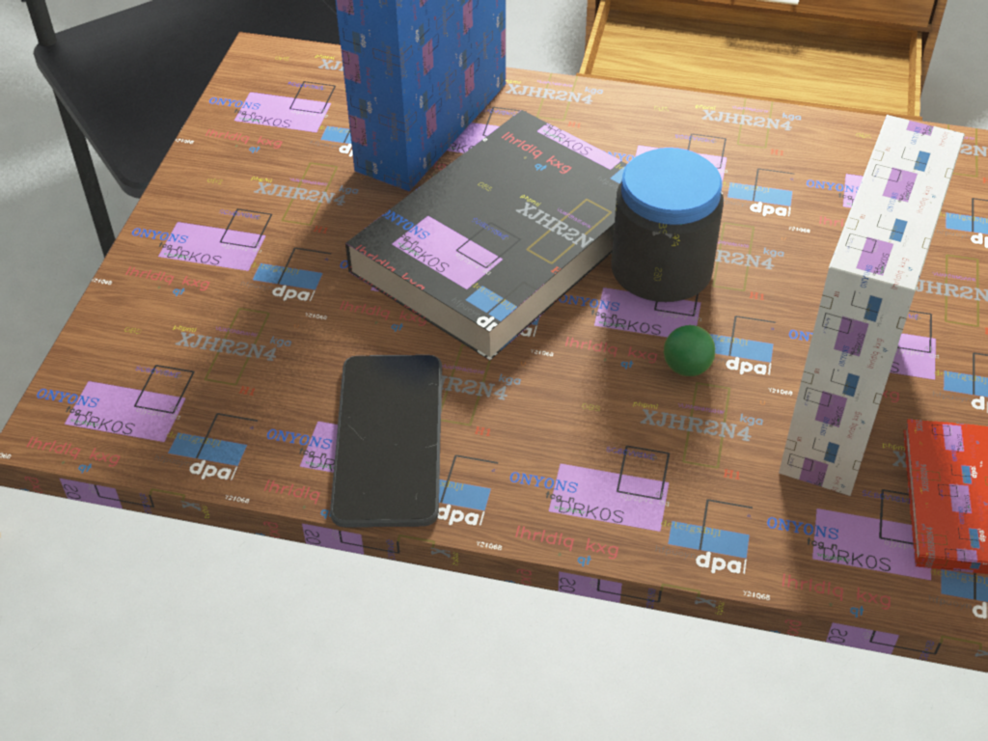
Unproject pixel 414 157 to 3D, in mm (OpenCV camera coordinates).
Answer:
(-69, -185, 1191)

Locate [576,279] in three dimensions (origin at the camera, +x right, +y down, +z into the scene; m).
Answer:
(0.068, -0.075, 1.129)

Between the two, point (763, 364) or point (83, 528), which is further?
point (83, 528)

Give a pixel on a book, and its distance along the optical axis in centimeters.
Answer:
(495,233), 112.1 centimeters

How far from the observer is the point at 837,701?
1.852 m

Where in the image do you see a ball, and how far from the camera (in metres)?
(689,350), 1.033 metres

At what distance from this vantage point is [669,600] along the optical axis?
37.13 inches

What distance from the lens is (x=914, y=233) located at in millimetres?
860

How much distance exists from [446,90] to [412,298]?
21.2 centimetres

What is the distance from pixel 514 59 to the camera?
2.819m

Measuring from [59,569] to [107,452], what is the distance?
107.1 cm

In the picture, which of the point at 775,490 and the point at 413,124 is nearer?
the point at 775,490

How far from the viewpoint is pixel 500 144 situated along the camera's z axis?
1197mm

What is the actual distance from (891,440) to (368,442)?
0.389m

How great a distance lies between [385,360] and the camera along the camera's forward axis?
1.065 metres

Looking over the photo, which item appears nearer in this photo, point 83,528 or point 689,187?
point 689,187

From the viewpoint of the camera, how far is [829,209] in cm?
118.8

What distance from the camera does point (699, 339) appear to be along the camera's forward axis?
103.6cm

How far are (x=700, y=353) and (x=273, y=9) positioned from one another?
4.390 ft
